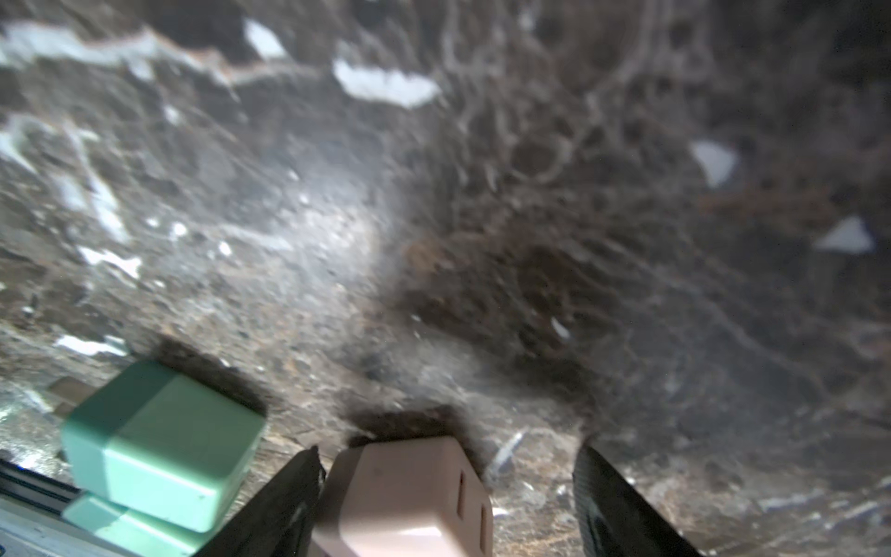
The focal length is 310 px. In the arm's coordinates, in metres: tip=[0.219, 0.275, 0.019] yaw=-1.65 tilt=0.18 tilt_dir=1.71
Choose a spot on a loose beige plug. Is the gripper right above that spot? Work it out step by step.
Loose beige plug: at (405, 496)
Where the gripper would land: (443, 461)
Offset right in the picture ~ -0.008 m
Offset up in the picture ~ 0.000 m
Picture right, in the arm's axes = (cos(yaw), sin(yaw)) = (cos(-1.65), sin(-1.65)) = (-0.079, -0.997)
Picture up, in the arm's axes = (-sin(yaw), cos(yaw)) = (0.997, -0.079)
Move = offset right * picture right + offset up * picture up = -0.008 * (-0.079, -0.997) + 0.000 * (0.997, -0.079) = (0.001, 0.008) m
New position = tip + move = (0.219, 0.275) + (0.001, 0.008) = (0.220, 0.283) m
Distance to move = sqrt(0.001**2 + 0.008**2) = 0.008 m
Lined up (within 0.02 m)? 0.008 < 0.02, so yes
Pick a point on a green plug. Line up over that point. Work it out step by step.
Green plug: at (159, 443)
Where the gripper would land: (443, 461)
Offset right in the picture ~ -0.078 m
Offset up in the picture ~ 0.011 m
Picture right, in the arm's axes = (cos(yaw), sin(yaw)) = (cos(-1.65), sin(-1.65)) = (-0.079, -0.997)
Picture up, in the arm's axes = (-sin(yaw), cos(yaw)) = (0.997, -0.079)
Move = offset right * picture right + offset up * picture up = -0.078 * (-0.079, -0.997) + 0.011 * (0.997, -0.079) = (0.017, 0.077) m
New position = tip + move = (0.219, 0.275) + (0.017, 0.077) = (0.236, 0.352) m
Distance to move = sqrt(0.017**2 + 0.077**2) = 0.079 m
Lined up already (within 0.02 m)? 0.079 >= 0.02, so no
